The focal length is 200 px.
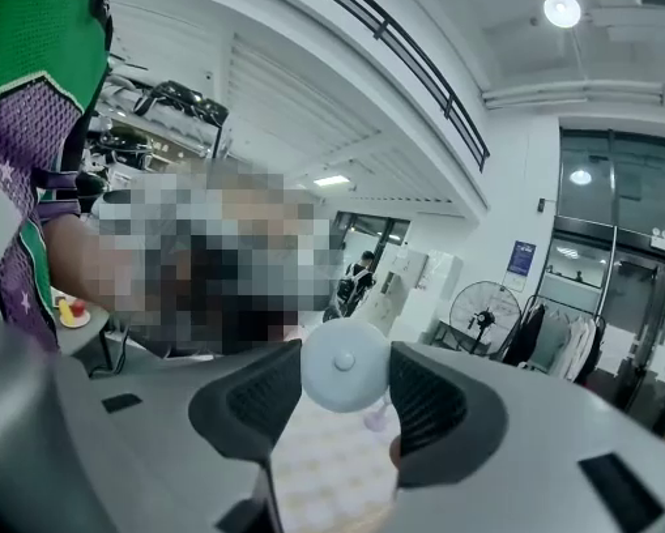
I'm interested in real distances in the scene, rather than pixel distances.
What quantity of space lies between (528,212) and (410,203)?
224.9cm

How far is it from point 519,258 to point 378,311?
2376mm

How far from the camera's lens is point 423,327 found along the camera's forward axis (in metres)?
2.611

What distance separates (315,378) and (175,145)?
699.2cm

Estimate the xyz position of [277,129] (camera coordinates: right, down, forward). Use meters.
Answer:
(-0.962, -2.266, 2.811)

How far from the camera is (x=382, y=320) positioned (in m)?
3.282

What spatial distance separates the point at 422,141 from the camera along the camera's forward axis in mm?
1615

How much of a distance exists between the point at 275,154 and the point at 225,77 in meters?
2.486

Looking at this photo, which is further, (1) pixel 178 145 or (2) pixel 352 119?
(1) pixel 178 145

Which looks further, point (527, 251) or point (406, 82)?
point (527, 251)

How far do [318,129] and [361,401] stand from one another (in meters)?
3.108

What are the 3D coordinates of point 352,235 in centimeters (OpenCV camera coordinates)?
(56.3, -88.1, 559.3)

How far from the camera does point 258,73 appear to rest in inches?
58.95

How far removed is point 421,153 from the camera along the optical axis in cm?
169.8

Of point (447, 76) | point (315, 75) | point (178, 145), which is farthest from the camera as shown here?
point (178, 145)

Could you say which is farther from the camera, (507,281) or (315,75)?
(507,281)

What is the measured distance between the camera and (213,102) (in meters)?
0.963

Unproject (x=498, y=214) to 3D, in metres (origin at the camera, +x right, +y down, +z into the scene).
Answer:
(2.536, -0.745, 2.362)

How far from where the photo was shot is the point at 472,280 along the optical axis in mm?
2568

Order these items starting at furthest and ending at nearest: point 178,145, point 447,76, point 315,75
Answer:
point 178,145, point 447,76, point 315,75

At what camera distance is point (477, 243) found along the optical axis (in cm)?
259.5

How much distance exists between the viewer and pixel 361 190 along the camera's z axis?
4461mm

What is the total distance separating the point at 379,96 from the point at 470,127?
209.6cm
